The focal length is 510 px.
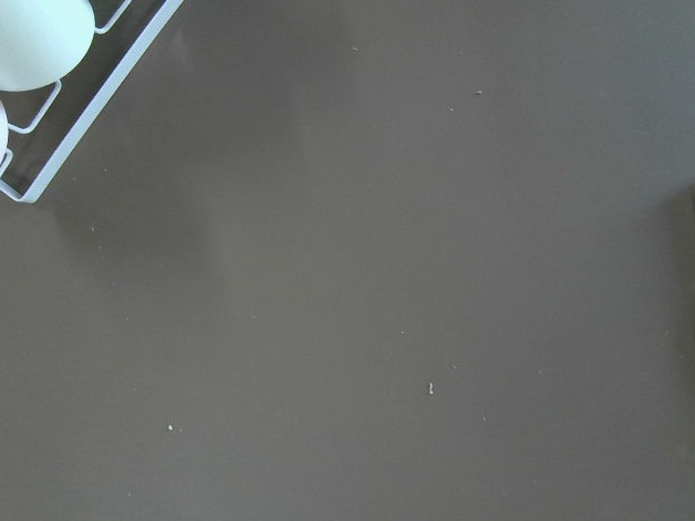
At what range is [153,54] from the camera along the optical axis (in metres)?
0.36

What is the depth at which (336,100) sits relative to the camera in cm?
35.6

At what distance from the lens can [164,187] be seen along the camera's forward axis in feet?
1.19

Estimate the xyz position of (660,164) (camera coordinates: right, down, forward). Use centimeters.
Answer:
(21.2, -6.5, 34.8)

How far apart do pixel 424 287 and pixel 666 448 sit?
0.20 meters

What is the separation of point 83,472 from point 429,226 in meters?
0.30

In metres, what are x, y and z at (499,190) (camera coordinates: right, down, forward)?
(0.104, -0.048, 0.353)

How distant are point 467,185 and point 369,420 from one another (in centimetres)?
17.7

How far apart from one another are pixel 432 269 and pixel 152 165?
209 millimetres

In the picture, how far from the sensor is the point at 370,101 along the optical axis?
0.35m

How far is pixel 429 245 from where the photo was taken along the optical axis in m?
0.35

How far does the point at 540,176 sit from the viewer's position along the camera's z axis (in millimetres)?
352

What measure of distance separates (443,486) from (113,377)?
9.63 inches

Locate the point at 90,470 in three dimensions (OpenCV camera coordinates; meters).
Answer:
(-0.184, 0.151, 0.367)

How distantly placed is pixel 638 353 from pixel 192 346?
0.31 meters

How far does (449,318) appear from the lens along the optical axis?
355mm

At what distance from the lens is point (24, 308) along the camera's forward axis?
1.204ft

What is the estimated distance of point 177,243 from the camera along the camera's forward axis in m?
0.36
